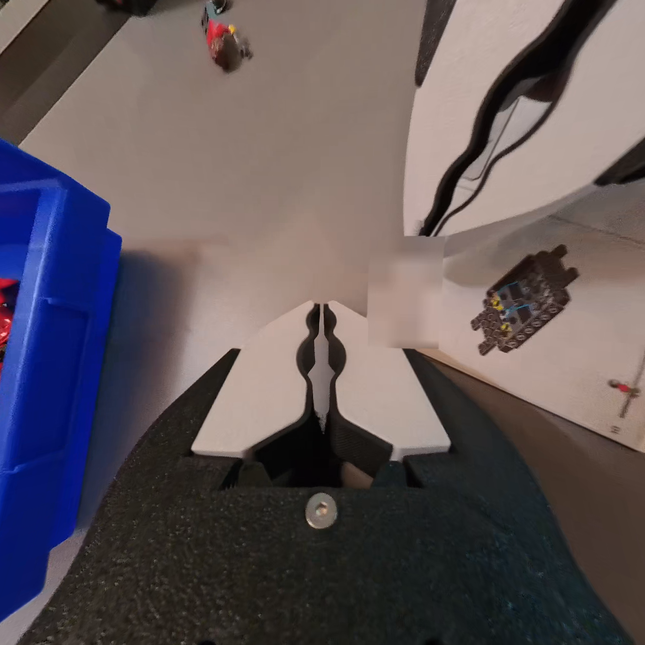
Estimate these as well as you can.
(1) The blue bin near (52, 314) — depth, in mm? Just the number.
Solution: 132
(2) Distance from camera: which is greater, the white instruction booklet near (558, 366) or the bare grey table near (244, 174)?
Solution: bare grey table
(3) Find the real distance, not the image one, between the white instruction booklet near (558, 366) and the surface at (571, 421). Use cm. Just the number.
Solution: 2.4
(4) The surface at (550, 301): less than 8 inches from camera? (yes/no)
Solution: yes
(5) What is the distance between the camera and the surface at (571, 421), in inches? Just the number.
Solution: 4.8
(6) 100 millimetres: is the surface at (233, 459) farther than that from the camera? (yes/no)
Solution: no
